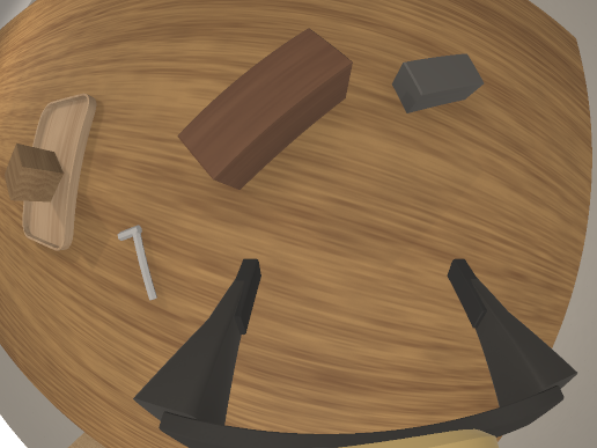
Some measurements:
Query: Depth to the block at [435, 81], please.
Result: 5.3 in
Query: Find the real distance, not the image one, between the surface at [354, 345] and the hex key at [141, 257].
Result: 7.0 in
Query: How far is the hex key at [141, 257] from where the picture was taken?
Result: 7.1 in
